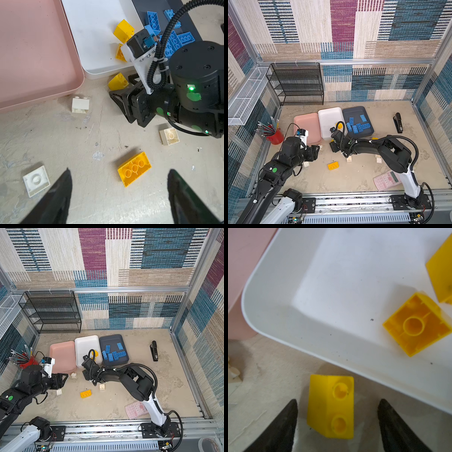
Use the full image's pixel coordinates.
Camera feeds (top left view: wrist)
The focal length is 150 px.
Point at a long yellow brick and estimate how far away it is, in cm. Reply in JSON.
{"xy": [134, 168], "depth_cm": 29.1}
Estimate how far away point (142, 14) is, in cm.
46.1
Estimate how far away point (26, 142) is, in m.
0.27
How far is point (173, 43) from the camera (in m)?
0.43
